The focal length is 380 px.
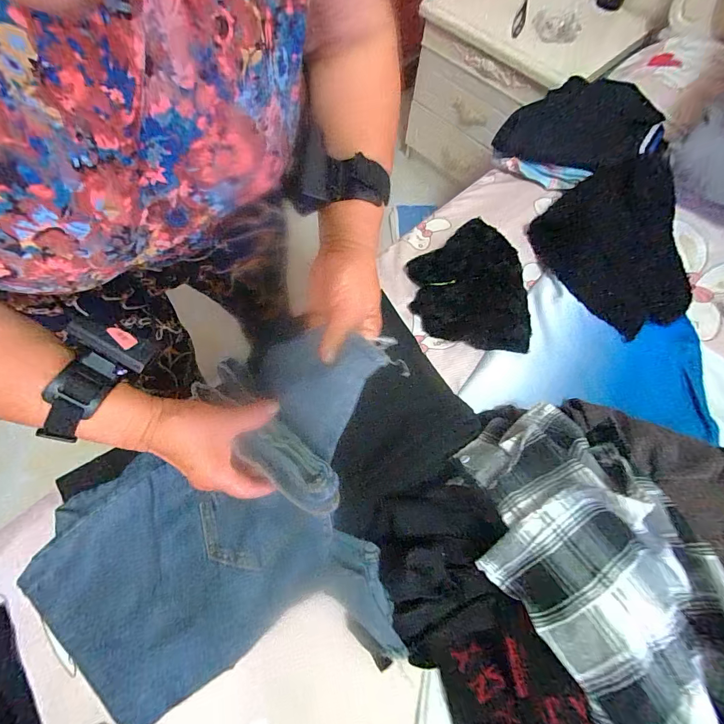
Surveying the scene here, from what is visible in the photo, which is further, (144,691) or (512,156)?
(512,156)

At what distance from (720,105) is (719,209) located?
0.556ft

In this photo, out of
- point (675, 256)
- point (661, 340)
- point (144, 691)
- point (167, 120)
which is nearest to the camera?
point (167, 120)

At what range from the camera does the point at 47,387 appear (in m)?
0.277

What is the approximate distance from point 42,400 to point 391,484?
0.355 m

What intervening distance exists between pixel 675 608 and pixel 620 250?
1.889 feet

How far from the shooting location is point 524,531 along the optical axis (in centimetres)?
34.8

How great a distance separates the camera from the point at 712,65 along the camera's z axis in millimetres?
881

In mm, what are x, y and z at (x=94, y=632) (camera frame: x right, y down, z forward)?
(-271, 273, 368)

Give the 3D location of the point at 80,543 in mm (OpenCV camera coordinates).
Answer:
(-301, 194, 390)

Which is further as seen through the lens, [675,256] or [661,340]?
[675,256]

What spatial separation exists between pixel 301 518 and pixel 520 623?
238 millimetres

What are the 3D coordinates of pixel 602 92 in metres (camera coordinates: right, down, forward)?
(0.476, -0.535, 0.788)

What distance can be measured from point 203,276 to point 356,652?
509mm

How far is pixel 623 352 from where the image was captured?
0.583 m

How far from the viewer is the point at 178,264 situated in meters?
0.483

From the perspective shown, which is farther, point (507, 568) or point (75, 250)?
point (507, 568)

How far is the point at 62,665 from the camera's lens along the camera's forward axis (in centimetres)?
40.0

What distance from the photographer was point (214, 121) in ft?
0.733

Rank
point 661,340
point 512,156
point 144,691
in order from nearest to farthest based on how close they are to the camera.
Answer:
point 144,691
point 661,340
point 512,156

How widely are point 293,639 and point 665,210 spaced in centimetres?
86.6

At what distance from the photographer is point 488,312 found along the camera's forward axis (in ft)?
1.859

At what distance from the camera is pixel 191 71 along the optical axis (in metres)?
0.201
